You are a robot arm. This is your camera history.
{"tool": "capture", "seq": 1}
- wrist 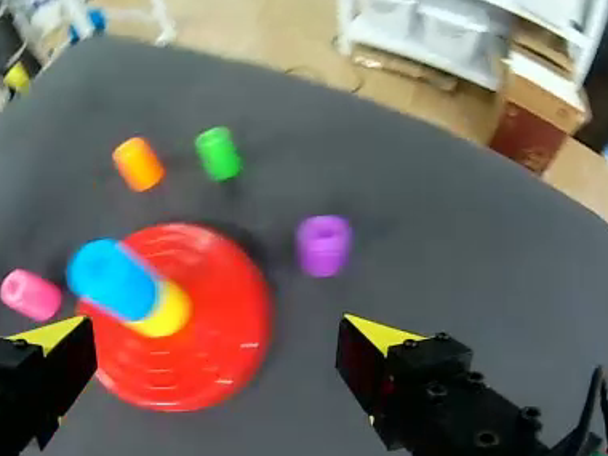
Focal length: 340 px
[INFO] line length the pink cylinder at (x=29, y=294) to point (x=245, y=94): 34.8 cm.
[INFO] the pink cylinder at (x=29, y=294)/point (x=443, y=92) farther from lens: Point (x=443, y=92).
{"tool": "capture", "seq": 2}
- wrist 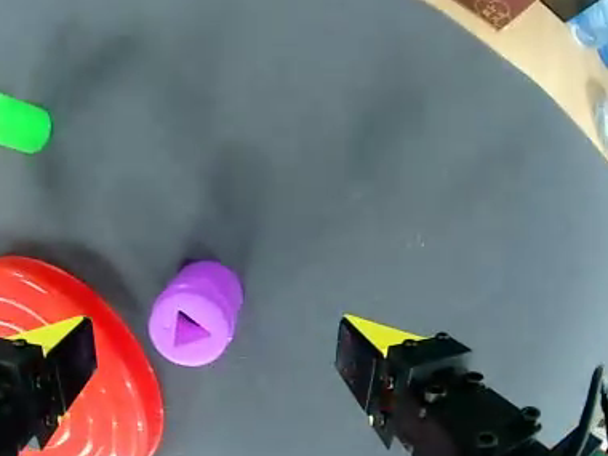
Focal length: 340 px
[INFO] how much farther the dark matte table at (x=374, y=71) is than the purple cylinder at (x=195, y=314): 5.0 cm.
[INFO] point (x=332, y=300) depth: 17.3 cm.
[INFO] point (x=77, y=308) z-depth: 14.3 cm.
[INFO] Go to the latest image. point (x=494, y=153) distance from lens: 18.2 cm.
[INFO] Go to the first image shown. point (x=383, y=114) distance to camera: 37.9 cm.
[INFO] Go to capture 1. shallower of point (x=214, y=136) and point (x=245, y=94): Point (x=214, y=136).
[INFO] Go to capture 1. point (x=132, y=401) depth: 24.1 cm.
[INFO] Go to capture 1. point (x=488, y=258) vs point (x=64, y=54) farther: Point (x=64, y=54).
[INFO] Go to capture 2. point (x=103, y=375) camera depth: 14.3 cm.
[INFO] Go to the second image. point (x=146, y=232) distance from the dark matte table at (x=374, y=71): 15.0 cm.
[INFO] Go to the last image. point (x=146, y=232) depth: 15.9 cm.
